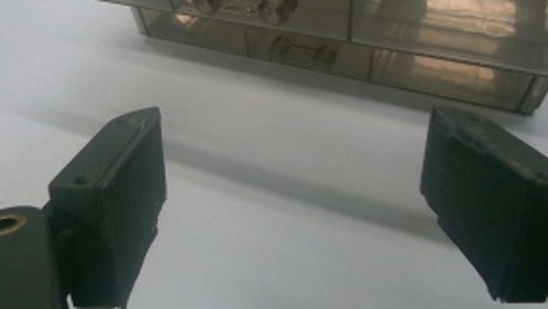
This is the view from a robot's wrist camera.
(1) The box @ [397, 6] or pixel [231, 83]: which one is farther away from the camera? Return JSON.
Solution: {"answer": "pixel [231, 83]"}
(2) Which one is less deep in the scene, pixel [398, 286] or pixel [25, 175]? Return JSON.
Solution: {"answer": "pixel [398, 286]"}
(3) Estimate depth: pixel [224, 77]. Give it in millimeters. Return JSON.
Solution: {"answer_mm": 242}
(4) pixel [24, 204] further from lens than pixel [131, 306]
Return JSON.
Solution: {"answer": true}
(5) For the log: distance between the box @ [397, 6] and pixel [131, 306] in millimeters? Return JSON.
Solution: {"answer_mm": 145}
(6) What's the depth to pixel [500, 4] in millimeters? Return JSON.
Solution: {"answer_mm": 118}
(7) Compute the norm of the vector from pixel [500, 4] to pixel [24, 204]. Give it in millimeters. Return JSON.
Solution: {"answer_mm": 211}
